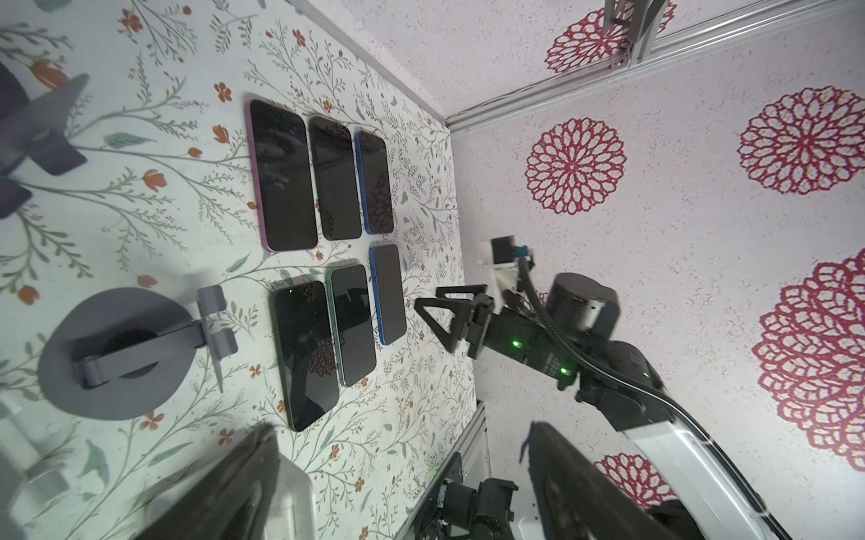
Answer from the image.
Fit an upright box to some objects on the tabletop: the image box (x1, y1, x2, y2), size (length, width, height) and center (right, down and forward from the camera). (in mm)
1. gray phone stand: [38, 285, 238, 420], [101, 84, 27], [-200, 52, 201] mm

